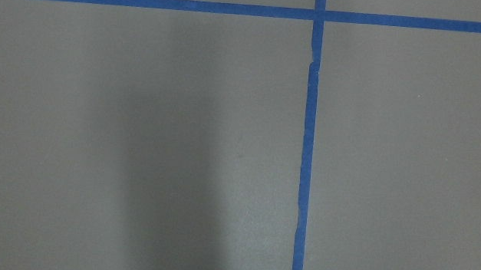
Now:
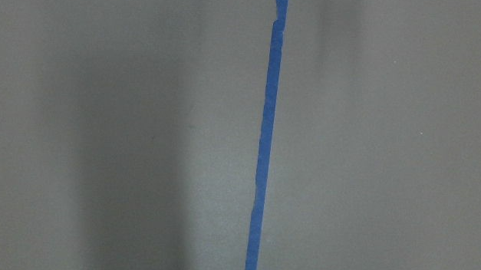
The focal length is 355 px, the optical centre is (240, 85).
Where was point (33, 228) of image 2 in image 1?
[102, 250]
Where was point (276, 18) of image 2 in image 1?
[312, 60]
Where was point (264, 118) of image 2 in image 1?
[304, 148]
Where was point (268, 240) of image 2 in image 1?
[310, 259]
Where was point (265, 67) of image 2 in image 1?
[303, 102]
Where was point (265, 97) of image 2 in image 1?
[305, 129]
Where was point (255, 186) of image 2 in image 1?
[297, 209]
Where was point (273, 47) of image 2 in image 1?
[310, 85]
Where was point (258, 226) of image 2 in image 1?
[301, 246]
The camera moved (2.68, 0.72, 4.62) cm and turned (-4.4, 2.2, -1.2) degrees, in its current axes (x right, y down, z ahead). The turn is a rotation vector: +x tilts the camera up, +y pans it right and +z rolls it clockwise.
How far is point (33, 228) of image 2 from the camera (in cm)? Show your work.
In image 1: (102, 250)
Lens distortion: small
Corrected for the turn = (102, 250) rotated by (4.4, -2.2, 1.2) degrees = (88, 217)
Shift in x = 88 - 33 = 55 px
Pixels from centre = 88 - 240 = -152 px
Depth = (focal length × move right - pixels from centre × move ahead) / shift = (355 × 2.68 - (-152) × 4.62) / 55 = (951.4 - (-702.24)) / 55 = 1653.64 / 55 = 30.1 cm
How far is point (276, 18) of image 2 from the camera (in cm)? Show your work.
In image 1: (312, 60)
Lens distortion: small
Corrected for the turn = (312, 60) rotated by (4.4, -2.2, 1.2) degrees = (299, 34)
Shift in x = 299 - 276 = 23 px
Pixels from centre = 299 - 240 = 59 px
Depth = (focal length × move right - pixels from centre × move ahead) / shift = (355 × 2.68 - 59 × 4.62) / 23 = (951.4 - 272.58) / 23 = 678.82 / 23 = 29.5 cm
